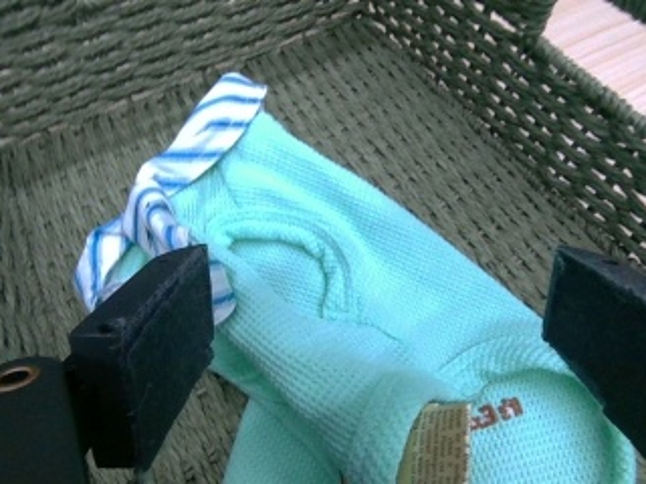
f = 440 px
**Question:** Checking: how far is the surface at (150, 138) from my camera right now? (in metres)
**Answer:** 0.268 metres.

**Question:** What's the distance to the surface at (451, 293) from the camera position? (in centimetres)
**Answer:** 19.7 centimetres.

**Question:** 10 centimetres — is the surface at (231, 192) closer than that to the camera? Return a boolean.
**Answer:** False

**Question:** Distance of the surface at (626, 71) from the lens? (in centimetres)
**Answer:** 27.9 centimetres.

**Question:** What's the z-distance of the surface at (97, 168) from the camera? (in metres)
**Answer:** 0.258 metres.

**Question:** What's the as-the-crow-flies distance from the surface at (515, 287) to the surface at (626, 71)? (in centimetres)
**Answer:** 18.8 centimetres.

